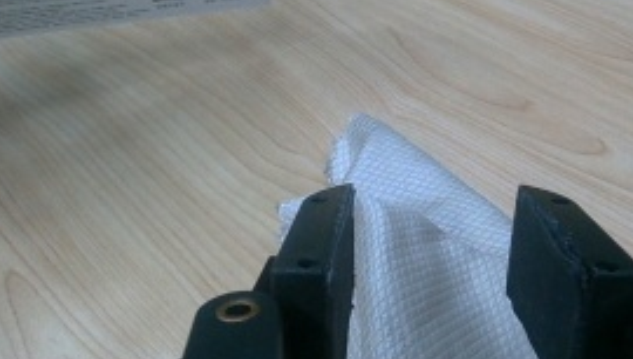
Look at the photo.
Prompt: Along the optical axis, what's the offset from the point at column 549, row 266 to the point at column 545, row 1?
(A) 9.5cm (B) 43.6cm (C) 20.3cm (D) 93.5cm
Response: (C) 20.3cm

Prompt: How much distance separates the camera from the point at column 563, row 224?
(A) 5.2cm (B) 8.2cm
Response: (B) 8.2cm

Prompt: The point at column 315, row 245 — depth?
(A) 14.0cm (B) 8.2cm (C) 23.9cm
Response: (B) 8.2cm

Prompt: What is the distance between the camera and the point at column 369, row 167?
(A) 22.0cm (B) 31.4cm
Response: (A) 22.0cm

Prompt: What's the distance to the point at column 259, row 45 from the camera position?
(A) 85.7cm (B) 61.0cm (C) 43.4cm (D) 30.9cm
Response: (D) 30.9cm

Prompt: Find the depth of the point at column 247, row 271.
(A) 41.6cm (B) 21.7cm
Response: (B) 21.7cm

